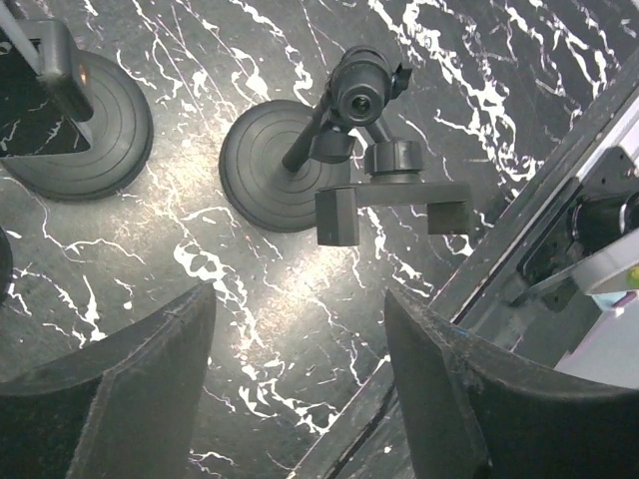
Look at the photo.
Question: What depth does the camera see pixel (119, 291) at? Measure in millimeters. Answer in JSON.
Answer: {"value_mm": 328}

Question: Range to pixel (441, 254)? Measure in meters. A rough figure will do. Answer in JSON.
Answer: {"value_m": 0.42}

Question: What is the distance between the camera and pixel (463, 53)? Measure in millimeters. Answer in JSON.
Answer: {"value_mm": 442}

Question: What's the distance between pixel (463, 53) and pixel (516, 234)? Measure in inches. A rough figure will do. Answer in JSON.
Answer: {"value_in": 8}

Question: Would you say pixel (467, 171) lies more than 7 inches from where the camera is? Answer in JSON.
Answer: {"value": true}

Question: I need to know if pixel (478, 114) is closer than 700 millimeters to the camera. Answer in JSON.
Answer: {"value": true}

